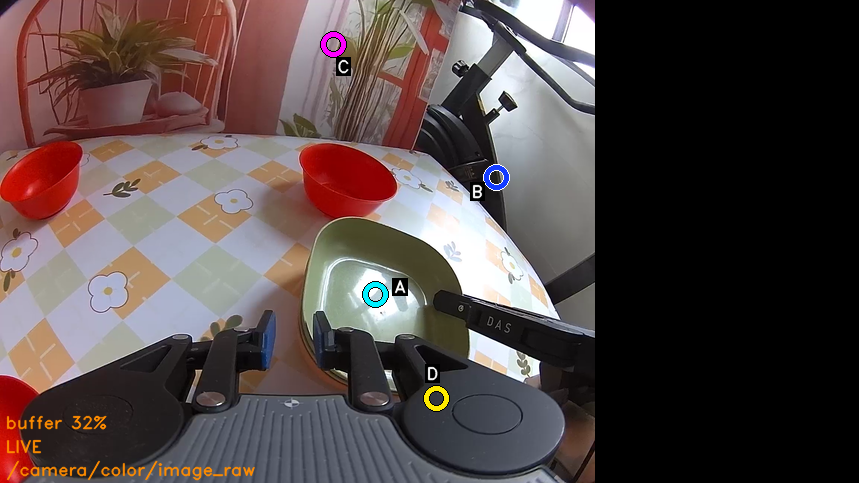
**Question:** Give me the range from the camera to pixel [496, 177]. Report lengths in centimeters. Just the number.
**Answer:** 58

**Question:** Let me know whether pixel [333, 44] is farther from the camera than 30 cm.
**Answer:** yes

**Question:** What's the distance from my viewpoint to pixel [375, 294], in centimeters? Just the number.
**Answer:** 22

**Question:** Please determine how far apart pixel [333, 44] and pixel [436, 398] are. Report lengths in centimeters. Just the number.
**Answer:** 60

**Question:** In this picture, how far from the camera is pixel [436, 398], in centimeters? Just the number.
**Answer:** 5

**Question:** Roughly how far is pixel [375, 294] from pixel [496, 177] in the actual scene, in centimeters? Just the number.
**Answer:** 64

